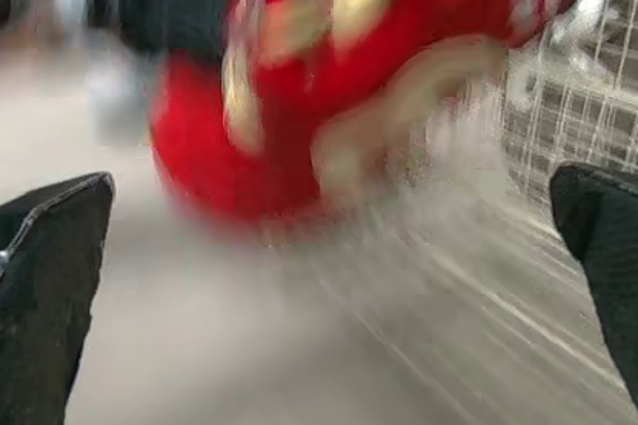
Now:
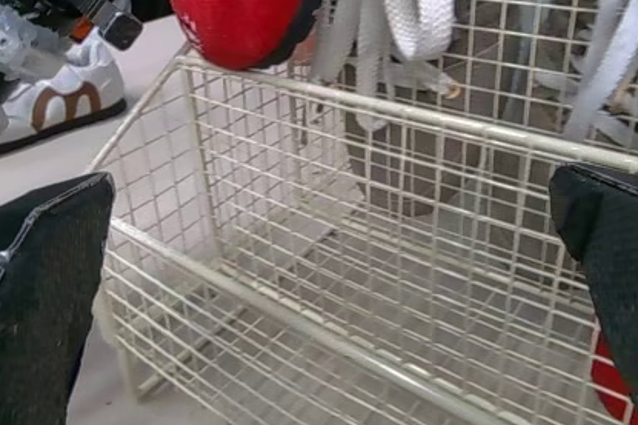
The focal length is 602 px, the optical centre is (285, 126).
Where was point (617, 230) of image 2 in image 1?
on the gripper
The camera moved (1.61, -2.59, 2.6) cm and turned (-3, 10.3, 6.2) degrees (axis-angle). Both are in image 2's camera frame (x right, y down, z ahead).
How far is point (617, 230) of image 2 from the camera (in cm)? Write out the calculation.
In image 1: it moves with the camera, so can't triangulate
Depth ≈ 8.3 cm
